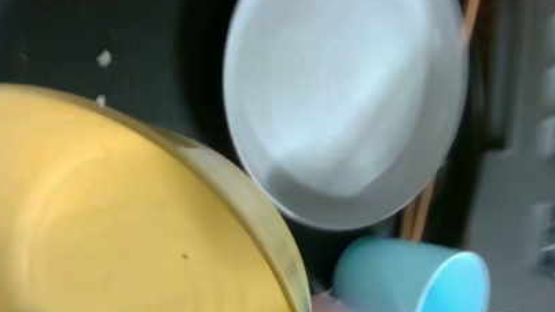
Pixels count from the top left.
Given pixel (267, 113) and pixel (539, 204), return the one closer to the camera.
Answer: pixel (267, 113)
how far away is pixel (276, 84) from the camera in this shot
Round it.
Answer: 27 cm
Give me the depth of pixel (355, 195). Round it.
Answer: 31 cm
